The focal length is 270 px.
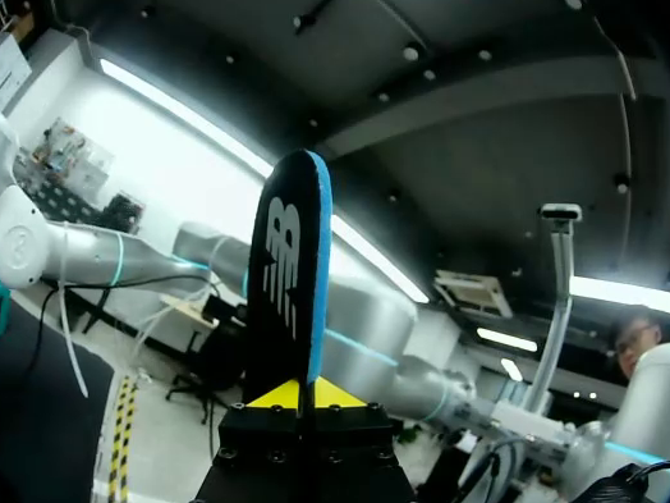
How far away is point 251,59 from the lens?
2.371 metres

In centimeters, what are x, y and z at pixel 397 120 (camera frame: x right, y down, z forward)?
(53.1, -109.4, 203.5)

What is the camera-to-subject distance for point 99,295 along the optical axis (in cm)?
209.4

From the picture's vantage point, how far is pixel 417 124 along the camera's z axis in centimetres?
195.9

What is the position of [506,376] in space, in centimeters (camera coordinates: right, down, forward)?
(417.0, 280.1, 494.5)

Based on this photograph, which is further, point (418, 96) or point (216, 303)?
point (216, 303)

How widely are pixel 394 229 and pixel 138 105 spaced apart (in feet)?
12.667

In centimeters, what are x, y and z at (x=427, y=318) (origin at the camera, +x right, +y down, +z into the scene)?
(170.8, 117.5, 462.1)

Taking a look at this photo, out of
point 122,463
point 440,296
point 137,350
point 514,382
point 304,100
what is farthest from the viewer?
point 514,382

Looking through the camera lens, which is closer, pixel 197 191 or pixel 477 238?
pixel 197 191

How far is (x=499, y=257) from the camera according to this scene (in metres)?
3.359

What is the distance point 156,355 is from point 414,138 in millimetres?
3659

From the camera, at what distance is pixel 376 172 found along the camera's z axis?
341.5 centimetres

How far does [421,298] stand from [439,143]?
2738 millimetres

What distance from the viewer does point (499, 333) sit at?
13.320 feet

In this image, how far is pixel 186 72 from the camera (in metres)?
2.268

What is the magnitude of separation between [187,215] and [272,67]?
6.275ft

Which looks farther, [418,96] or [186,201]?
[186,201]

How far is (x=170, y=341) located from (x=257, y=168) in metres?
2.225

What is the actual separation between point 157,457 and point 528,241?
4123 millimetres

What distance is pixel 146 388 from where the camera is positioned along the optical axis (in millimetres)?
1633

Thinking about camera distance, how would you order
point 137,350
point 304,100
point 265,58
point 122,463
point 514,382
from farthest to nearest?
point 514,382
point 304,100
point 265,58
point 137,350
point 122,463

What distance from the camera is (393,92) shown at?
198.9cm
